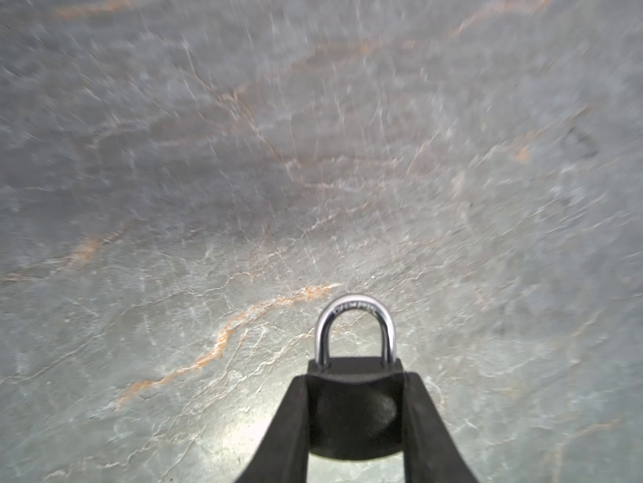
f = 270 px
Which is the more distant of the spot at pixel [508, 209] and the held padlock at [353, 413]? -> the spot at pixel [508, 209]
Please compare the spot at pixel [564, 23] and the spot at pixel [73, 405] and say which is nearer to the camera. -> the spot at pixel [73, 405]
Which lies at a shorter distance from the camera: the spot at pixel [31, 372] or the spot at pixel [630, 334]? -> the spot at pixel [31, 372]
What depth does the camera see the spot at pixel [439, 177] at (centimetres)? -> approx. 24.3 cm
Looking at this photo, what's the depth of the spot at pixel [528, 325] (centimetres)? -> approx. 24.2 cm
